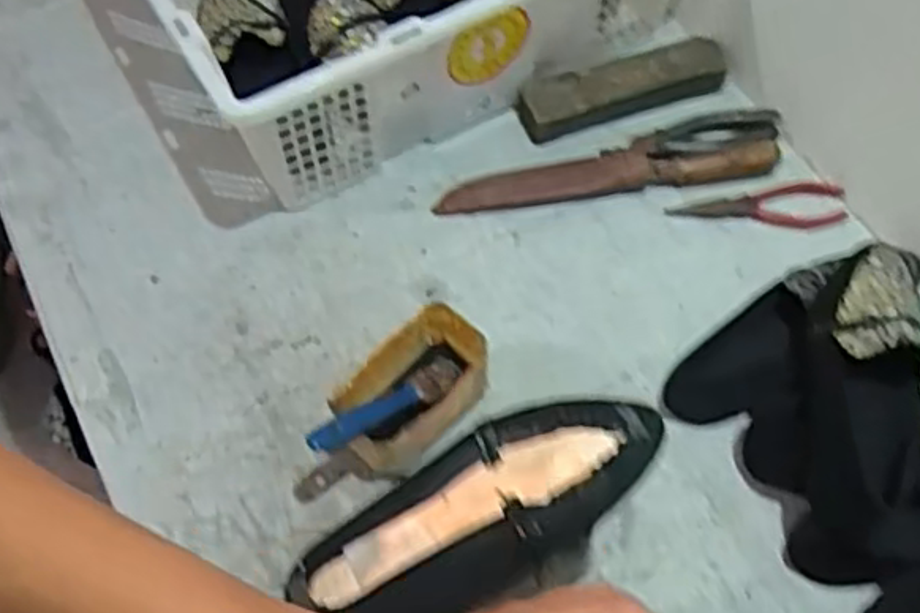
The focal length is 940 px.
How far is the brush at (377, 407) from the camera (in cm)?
71.1
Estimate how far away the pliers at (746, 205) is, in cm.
85.4
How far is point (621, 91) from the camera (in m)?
0.878
